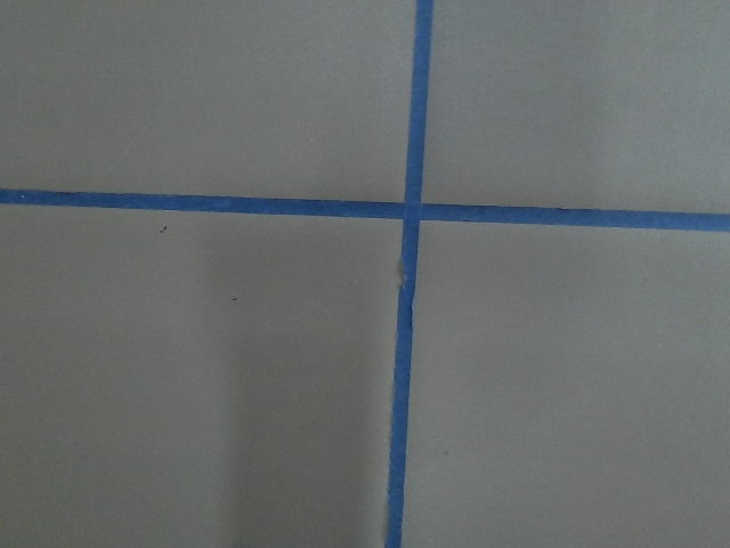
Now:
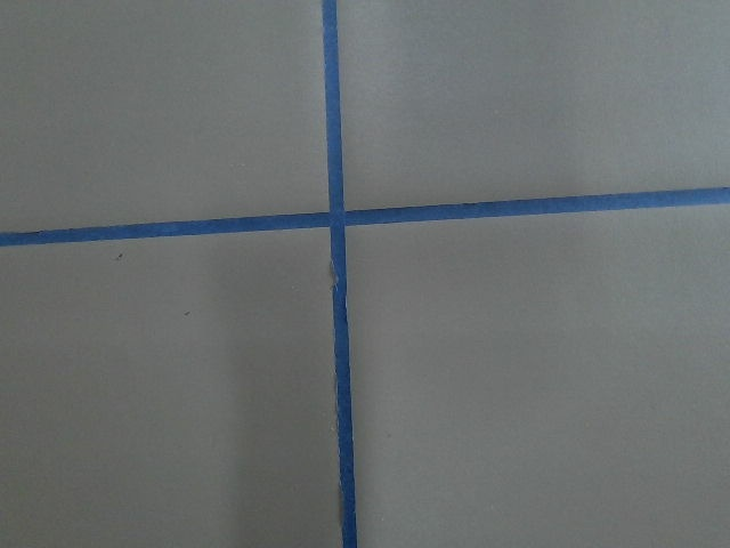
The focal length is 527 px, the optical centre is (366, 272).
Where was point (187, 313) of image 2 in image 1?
[235, 299]
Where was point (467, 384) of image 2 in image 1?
[537, 406]
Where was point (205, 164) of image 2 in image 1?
[269, 136]
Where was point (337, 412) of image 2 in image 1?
[391, 422]
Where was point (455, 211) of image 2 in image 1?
[545, 217]
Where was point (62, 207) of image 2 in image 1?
[103, 167]
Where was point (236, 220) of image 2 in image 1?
[299, 202]
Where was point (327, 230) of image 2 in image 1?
[400, 222]
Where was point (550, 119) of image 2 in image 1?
[663, 124]
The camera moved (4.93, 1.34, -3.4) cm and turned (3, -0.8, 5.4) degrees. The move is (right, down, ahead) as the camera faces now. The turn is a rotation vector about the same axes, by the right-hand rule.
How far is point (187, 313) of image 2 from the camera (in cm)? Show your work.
In image 1: (235, 299)
Lens distortion: small
Corrected for the turn = (235, 299) rotated by (-3, 0.8, -5.4) degrees = (247, 338)
Disparity in x = 247 - 187 = 60 px
Pixels from centre = 247 - 366 = -119 px
Depth = (focal length × move right - pixels from centre × move ahead) / disparity = (527 × 4.93 - (-119) × (-3.4)) / 60 = (2598.11 - 404.6) / 60 = 2193.51 / 60 = 36.6 cm
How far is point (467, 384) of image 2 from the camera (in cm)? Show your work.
In image 1: (537, 406)
Lens distortion: small
Corrected for the turn = (537, 406) rotated by (-3, 0.8, -5.4) degrees = (561, 419)
Disparity in x = 561 - 467 = 94 px
Pixels from centre = 561 - 366 = 195 px
Depth = (focal length × move right - pixels from centre × move ahead) / disparity = (527 × 4.93 - 195 × (-3.4)) / 94 = (2598.11 - (-663)) / 94 = 3261.11 / 94 = 34.7 cm
